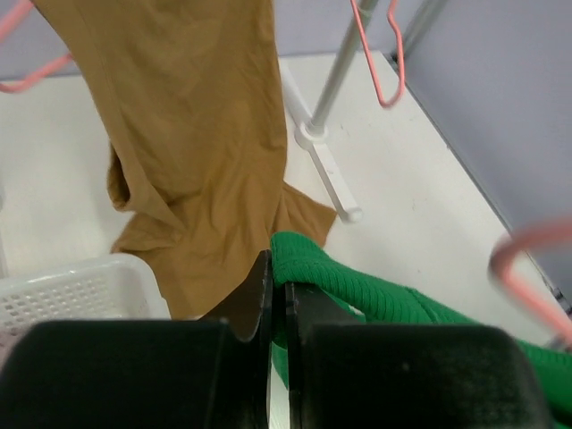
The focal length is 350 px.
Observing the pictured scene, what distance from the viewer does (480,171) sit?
78.0 cm

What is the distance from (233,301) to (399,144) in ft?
2.257

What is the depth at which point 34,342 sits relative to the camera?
0.034 metres

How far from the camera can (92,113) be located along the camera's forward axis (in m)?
0.561

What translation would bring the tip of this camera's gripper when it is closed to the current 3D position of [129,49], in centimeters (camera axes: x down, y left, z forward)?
(-14.8, 12.0, 11.6)

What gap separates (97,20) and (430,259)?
1.841 ft

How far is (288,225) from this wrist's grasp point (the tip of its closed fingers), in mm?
391

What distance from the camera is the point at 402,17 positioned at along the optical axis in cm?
79.5

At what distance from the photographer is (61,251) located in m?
0.451

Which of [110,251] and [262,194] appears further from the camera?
[262,194]

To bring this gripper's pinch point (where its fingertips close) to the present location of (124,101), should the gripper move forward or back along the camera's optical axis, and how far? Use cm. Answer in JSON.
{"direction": "forward", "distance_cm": 14.0}

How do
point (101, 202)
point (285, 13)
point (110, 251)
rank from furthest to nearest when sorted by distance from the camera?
point (285, 13)
point (101, 202)
point (110, 251)

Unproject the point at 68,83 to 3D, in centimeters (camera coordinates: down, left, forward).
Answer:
(-22.5, 36.7, 57.8)

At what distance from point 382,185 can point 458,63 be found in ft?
1.187

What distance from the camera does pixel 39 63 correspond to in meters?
0.549

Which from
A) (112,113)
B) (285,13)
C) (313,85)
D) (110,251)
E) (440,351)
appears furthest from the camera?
(313,85)

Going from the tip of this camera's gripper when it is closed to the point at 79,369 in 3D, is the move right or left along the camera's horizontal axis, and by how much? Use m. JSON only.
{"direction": "left", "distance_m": 0.017}

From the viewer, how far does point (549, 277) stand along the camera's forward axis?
26.72 inches

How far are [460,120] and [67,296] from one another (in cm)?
81.9

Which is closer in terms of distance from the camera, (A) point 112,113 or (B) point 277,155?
(A) point 112,113

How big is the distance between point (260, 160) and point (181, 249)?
17.3 cm

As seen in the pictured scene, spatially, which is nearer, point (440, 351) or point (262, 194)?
point (440, 351)

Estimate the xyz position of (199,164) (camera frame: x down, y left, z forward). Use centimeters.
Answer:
(-7.4, 12.2, 48.5)

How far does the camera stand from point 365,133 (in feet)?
2.300

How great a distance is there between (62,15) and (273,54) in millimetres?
278

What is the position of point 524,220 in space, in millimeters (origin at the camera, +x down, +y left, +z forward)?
(5, -495, 721)

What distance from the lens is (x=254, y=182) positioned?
1.722ft
